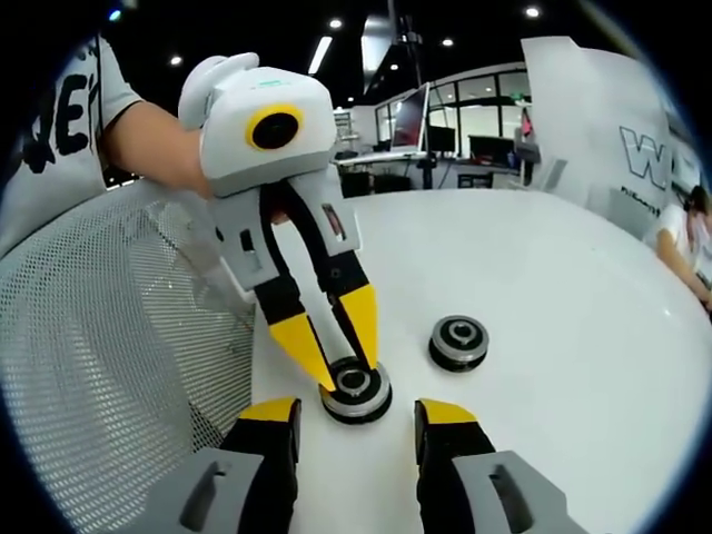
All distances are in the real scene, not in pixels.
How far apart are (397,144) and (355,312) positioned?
832 mm

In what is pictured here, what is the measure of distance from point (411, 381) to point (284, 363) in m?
0.09

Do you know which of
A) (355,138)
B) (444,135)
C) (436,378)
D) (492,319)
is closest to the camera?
(436,378)

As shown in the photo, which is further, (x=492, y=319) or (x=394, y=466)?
(x=492, y=319)

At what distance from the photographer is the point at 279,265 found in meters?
0.12

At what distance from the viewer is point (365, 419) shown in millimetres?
116

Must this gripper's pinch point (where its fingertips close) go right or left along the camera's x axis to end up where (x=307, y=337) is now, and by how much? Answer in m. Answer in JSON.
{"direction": "left", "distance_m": 0.030}

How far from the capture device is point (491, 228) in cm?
35.5

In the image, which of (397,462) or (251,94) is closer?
(251,94)

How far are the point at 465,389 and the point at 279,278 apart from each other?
132 millimetres

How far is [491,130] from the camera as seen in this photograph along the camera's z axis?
232.3cm

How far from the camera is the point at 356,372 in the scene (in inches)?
5.28

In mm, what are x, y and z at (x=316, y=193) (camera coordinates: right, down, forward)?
(-26, -56, 136)

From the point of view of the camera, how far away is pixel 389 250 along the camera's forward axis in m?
0.30

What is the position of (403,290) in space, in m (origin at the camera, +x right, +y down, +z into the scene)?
(0.044, 0.007, 0.228)

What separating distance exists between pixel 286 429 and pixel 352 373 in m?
0.06

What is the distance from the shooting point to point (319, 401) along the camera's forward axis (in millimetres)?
137

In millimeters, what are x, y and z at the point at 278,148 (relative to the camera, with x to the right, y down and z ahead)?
(-40, -68, 100)

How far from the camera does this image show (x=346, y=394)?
0.397 ft

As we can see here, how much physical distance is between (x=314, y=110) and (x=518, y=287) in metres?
0.25

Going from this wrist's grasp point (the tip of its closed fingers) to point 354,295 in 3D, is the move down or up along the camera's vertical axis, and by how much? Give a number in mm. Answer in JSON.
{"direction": "up", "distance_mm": 55}

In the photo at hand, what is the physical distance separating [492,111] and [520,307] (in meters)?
3.48

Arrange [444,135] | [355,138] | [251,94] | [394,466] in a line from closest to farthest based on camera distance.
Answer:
[251,94] < [394,466] < [444,135] < [355,138]

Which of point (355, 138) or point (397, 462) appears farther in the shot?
point (355, 138)

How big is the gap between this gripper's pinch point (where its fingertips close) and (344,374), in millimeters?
16

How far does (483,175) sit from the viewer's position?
1.65 m

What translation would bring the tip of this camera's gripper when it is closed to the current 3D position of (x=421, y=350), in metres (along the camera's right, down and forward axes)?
(0.042, -0.012, 0.038)
